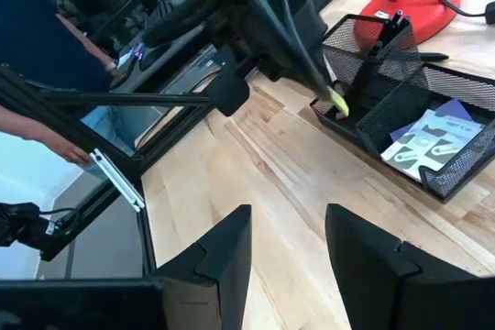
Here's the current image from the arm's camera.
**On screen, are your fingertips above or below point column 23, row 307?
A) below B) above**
B

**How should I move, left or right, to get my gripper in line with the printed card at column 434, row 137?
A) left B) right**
B

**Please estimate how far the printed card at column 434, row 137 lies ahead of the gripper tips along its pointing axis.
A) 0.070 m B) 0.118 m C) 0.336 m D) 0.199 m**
D

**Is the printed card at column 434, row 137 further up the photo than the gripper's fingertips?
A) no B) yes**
B

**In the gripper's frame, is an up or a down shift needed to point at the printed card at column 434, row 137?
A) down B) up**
A

